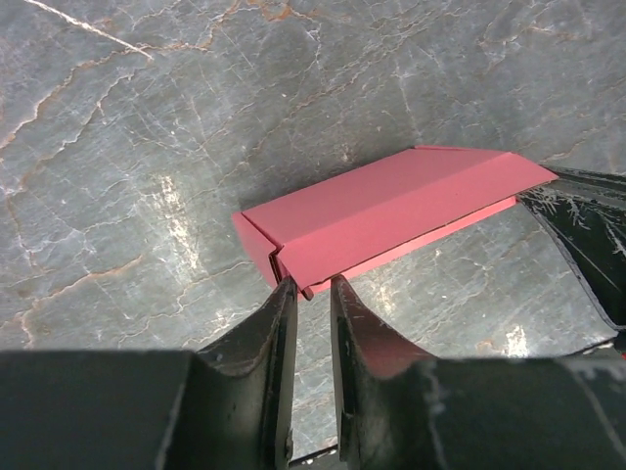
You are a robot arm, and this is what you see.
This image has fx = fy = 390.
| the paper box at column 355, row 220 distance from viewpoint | 17 cm |
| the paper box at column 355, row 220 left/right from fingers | 2 cm to the right |
